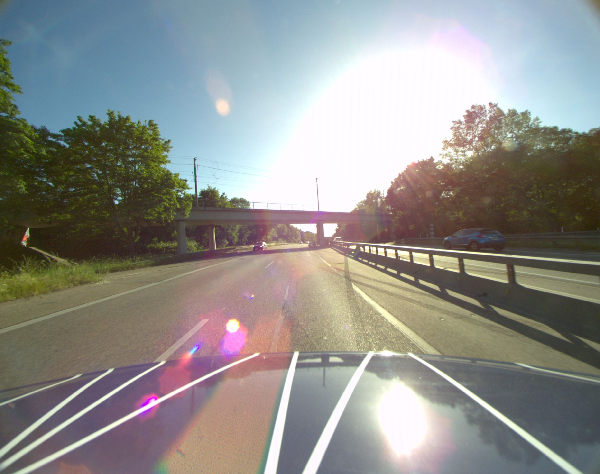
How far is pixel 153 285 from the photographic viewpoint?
28.6 ft

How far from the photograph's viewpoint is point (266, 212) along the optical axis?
1397 inches

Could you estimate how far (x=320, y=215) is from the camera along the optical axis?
43089mm

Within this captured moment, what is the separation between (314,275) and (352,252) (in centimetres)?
910

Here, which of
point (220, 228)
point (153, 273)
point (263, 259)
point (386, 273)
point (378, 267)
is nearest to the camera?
point (386, 273)

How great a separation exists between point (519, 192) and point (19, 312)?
48.1 meters

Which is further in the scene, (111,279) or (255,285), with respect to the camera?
(111,279)

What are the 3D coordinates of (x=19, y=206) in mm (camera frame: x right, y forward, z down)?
(-20356, 15822, -2200)

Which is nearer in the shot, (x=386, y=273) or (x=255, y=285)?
(x=255, y=285)

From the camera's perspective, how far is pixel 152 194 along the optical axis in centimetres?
1931

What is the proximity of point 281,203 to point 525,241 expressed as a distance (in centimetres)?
2954

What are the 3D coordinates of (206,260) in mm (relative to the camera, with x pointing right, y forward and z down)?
(-9372, 21859, 2325)

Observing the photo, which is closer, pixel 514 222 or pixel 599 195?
pixel 599 195

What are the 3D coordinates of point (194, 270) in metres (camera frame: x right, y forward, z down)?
(-6.23, 12.96, 1.98)

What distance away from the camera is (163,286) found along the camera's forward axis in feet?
27.9

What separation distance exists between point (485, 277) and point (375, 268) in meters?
4.30

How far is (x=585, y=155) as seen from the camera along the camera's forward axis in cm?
3018

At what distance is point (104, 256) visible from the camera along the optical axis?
103ft

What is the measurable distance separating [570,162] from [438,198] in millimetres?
15547

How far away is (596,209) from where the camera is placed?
2885cm

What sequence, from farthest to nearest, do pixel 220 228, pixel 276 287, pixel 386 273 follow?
pixel 220 228
pixel 386 273
pixel 276 287

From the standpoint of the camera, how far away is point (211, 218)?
30060 millimetres

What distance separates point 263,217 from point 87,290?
27.6m
